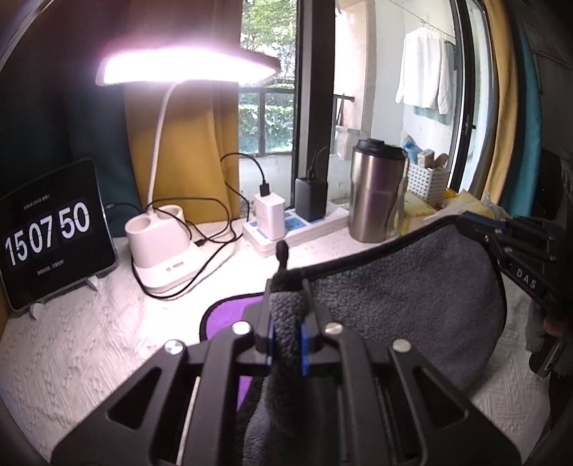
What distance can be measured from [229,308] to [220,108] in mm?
258

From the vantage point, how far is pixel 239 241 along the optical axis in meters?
0.357

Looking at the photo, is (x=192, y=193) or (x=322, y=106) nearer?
(x=192, y=193)

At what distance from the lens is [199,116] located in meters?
0.242

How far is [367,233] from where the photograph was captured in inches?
13.74

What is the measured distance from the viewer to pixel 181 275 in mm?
264

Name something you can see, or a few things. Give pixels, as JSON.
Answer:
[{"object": "white table", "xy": [79, 344]}]

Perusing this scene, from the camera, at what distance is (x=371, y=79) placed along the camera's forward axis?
1.691 meters

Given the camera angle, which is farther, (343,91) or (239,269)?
(343,91)

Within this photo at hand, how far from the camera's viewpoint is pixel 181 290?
0.792 ft

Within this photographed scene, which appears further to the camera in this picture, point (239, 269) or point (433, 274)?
point (239, 269)

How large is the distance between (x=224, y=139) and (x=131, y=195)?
17.9 centimetres

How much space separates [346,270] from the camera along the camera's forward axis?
0.151 meters

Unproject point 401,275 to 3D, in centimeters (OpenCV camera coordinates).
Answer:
(8.7, 3.3, 14.6)

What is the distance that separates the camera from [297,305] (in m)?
0.090

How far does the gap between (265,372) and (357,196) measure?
31.0cm

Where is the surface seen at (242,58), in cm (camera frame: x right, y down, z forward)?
(-3.2, -13.3, 12.7)

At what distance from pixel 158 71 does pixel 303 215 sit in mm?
305
